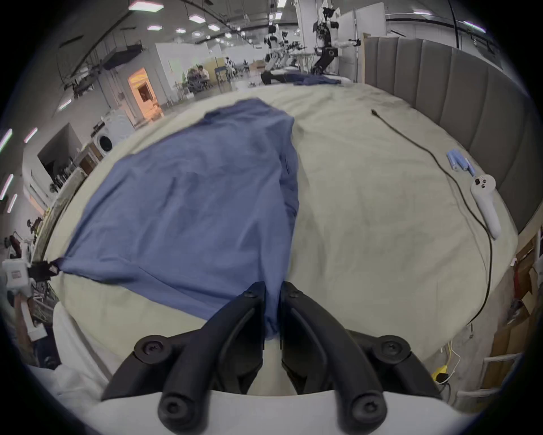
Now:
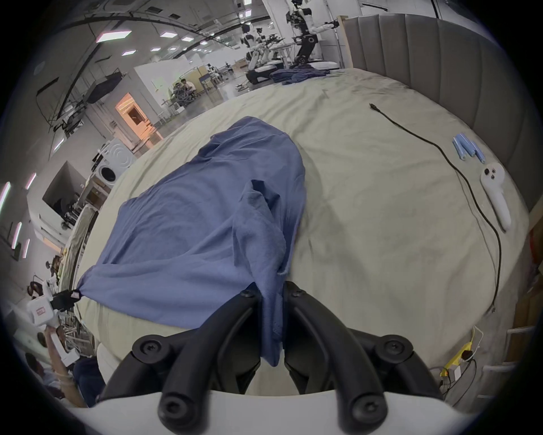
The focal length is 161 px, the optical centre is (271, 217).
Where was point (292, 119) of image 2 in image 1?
[295, 109]
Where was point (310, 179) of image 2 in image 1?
[301, 153]
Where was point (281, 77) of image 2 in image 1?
[294, 78]
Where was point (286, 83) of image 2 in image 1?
[298, 84]
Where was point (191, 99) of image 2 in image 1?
[202, 88]
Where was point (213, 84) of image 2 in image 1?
[226, 78]
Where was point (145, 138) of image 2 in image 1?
[149, 116]
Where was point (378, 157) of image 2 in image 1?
[371, 147]
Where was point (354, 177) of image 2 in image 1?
[344, 158]
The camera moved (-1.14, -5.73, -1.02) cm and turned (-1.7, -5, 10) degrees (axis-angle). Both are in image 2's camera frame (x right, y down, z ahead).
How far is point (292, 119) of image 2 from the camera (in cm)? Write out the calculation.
Same point in image 1: (295, 109)
Lens distortion: too large to triangulate
Estimated depth ≈ 35.8 cm
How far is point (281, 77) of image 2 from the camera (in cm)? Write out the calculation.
Same point in image 1: (294, 78)
Lens distortion: too large to triangulate
Estimated depth ≈ 67.3 cm
